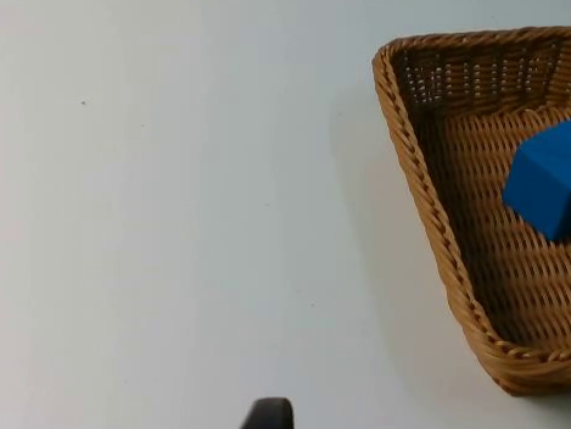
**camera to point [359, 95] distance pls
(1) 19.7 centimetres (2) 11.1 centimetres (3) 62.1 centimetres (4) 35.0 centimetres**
(3) 62.1 centimetres

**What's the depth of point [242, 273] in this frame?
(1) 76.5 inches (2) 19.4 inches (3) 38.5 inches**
(2) 19.4 inches

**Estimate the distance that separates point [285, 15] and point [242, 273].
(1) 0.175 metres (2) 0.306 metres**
(2) 0.306 metres

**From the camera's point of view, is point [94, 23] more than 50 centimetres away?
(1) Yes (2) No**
(1) Yes

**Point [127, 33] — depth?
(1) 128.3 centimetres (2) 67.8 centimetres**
(2) 67.8 centimetres

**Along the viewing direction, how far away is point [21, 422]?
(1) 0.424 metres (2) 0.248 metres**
(1) 0.424 metres

